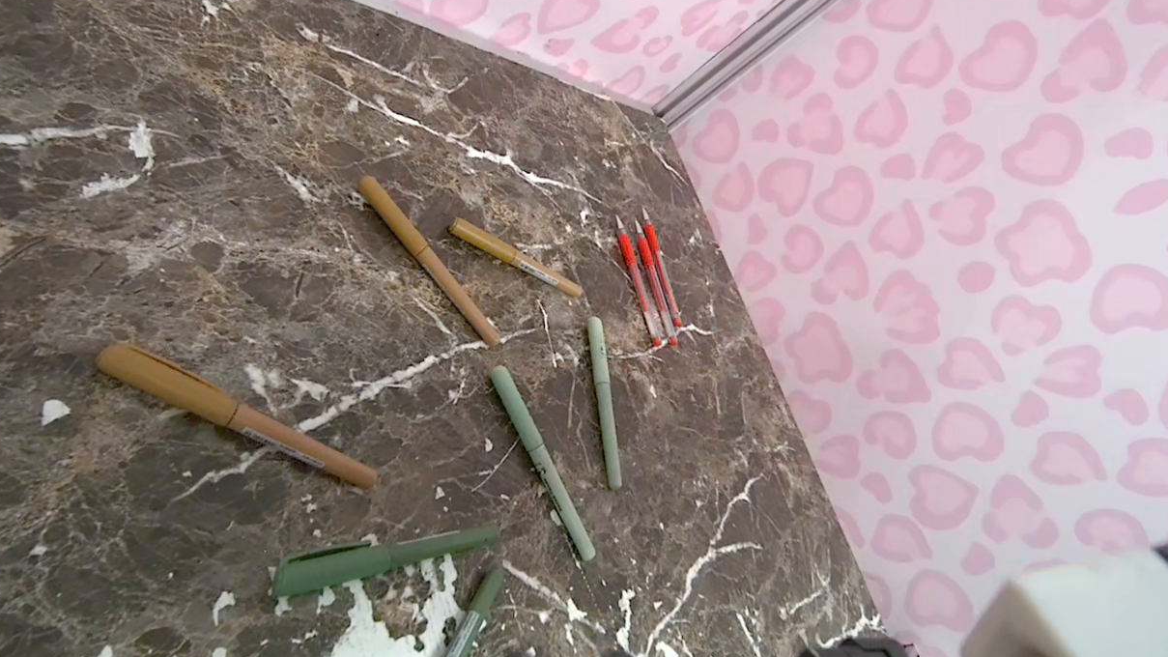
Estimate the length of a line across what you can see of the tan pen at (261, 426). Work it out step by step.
True size: about 13.6 cm
Opposite edges: (104, 352), (376, 481)
Size in the image = sqrt((376 - 104)^2 + (481 - 352)^2) = 301 px
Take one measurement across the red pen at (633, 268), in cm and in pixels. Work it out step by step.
True size: about 13.0 cm
Opposite edges: (618, 219), (658, 346)
Size in the image = sqrt((658 - 618)^2 + (346 - 219)^2) = 133 px
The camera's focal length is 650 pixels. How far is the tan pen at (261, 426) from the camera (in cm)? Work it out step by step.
Depth = focal length * true size / size in the image = 650 * 13.6 / 301 = 29.4 cm
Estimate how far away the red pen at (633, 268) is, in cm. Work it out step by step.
Depth = focal length * true size / size in the image = 650 * 13.0 / 133 = 63.5 cm
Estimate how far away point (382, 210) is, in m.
0.434
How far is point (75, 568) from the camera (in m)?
0.250
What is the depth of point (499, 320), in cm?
48.6
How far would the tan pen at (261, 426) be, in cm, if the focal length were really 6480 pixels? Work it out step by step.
Depth = focal length * true size / size in the image = 6480 * 13.6 / 301 = 292.8 cm
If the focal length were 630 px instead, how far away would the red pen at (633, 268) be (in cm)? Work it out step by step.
Depth = focal length * true size / size in the image = 630 * 13.0 / 133 = 61.6 cm
